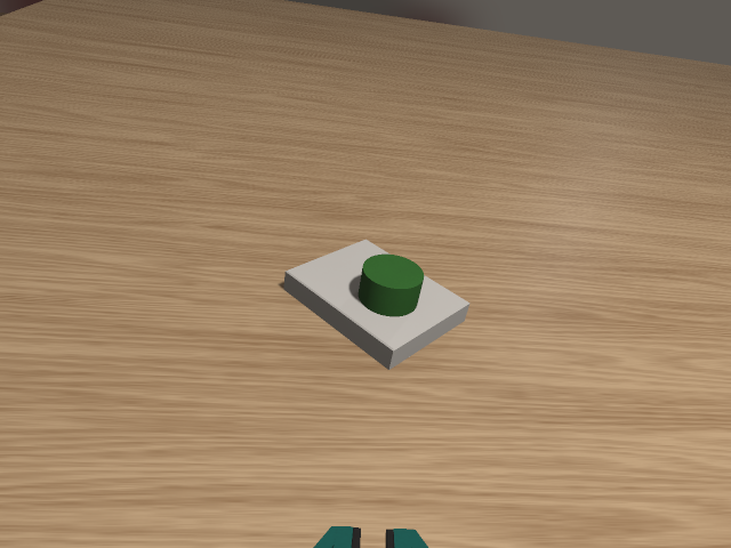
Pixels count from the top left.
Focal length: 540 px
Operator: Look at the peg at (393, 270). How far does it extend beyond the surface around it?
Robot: ~13 mm
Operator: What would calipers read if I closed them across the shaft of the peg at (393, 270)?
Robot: ~25 mm
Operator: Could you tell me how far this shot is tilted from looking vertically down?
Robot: ~57°
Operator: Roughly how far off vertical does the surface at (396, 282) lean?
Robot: ~89°
